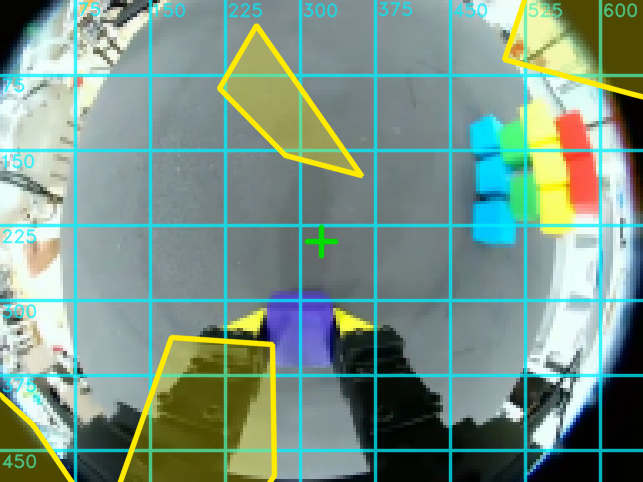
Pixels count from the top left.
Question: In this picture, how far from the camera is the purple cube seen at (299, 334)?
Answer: Around 8.8 centimetres.

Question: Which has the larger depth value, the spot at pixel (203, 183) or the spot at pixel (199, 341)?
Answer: The spot at pixel (203, 183).

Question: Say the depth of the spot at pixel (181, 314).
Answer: Around 11.6 centimetres.

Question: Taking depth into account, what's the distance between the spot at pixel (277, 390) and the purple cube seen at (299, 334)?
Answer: Around 7.6 centimetres.

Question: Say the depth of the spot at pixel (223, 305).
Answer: Around 11.8 centimetres.

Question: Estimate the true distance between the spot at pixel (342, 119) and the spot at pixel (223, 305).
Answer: Around 13.9 centimetres.

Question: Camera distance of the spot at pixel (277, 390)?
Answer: Around 12.1 centimetres.

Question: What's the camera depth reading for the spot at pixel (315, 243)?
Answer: Around 12.1 centimetres.

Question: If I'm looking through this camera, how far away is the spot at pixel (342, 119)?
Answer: Around 12.1 centimetres.

